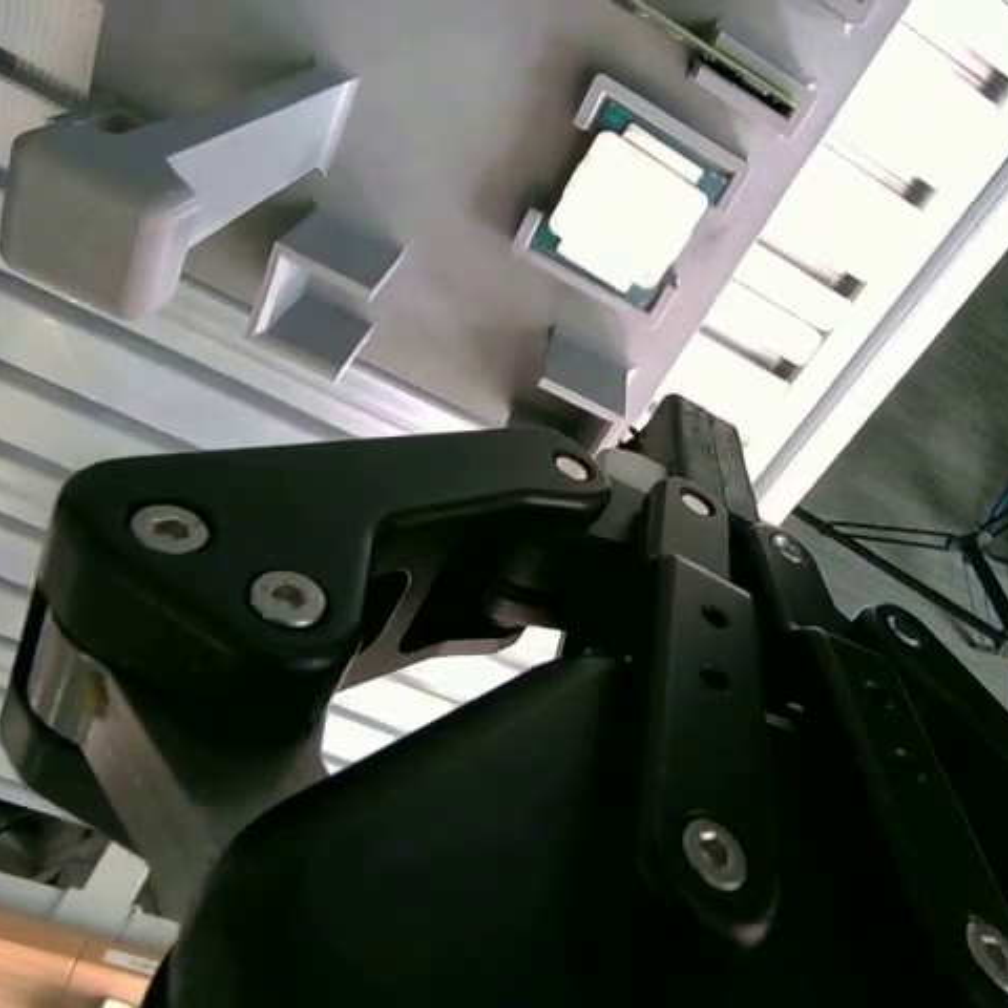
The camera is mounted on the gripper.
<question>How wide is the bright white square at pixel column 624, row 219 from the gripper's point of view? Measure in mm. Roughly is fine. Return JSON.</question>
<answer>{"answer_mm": 43}</answer>
